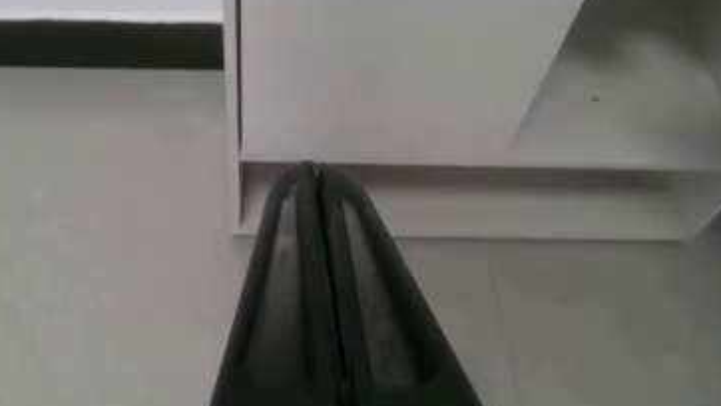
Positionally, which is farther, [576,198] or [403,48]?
[576,198]

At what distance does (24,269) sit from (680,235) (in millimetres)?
764

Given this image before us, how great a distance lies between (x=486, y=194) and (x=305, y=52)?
1.163ft

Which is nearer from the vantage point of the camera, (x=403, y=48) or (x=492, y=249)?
(x=403, y=48)

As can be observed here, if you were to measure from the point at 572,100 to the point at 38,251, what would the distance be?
60.8cm

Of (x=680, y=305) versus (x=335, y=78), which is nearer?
(x=335, y=78)

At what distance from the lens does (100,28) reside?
80.9cm

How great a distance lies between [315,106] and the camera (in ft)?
1.905

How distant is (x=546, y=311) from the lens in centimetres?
76.6

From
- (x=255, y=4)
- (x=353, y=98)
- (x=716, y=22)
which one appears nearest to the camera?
(x=255, y=4)

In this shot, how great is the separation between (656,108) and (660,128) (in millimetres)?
26

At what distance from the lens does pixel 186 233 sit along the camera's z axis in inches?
28.97

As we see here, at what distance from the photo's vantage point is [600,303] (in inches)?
30.94

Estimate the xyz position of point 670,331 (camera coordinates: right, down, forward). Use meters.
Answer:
(0.340, 0.144, 0.780)

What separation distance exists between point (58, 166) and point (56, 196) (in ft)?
0.147

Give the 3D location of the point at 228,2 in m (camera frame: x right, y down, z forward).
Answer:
(-0.101, -0.150, 0.483)

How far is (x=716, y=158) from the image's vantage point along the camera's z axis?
0.724 meters

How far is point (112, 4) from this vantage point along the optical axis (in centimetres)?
79.3

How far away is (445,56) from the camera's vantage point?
55.5 centimetres

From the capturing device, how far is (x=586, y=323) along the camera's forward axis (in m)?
0.767

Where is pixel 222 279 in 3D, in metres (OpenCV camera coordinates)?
(-0.156, 0.086, 0.711)

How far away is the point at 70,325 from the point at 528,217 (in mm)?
536

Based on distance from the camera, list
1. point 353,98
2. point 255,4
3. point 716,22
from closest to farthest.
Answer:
point 255,4 < point 353,98 < point 716,22
